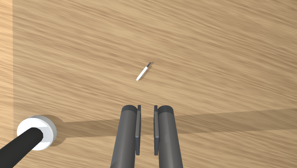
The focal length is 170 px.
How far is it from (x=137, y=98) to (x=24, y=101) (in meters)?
0.284

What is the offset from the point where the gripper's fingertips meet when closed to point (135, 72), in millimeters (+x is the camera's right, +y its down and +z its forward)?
(-31, -48, 293)

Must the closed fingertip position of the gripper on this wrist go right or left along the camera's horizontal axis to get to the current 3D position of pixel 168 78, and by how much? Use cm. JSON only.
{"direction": "right", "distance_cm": 5.2}

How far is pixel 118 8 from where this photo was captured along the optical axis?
14.90 inches

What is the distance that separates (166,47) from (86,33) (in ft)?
0.622

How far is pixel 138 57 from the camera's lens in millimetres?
401

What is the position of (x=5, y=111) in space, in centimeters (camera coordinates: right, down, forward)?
(-36.4, 7.1, 42.3)

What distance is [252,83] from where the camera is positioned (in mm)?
421

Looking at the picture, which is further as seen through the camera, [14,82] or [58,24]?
[14,82]

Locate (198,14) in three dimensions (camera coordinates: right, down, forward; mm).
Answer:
(116, -161, 384)

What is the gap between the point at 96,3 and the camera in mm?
375

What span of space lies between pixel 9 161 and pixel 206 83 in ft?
1.457

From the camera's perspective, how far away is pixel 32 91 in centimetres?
41.3

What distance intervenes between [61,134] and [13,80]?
17.6 centimetres

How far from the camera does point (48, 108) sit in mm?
423

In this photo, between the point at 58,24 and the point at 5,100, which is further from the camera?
the point at 5,100

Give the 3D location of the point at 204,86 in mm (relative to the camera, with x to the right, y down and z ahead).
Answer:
(141, 7, 420)

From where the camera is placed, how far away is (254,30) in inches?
15.52

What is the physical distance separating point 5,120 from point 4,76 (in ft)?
0.382

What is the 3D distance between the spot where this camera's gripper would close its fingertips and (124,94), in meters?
0.310

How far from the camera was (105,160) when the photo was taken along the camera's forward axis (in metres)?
0.457

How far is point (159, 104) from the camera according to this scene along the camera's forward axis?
42.8cm

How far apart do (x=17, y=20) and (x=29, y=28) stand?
3.0cm
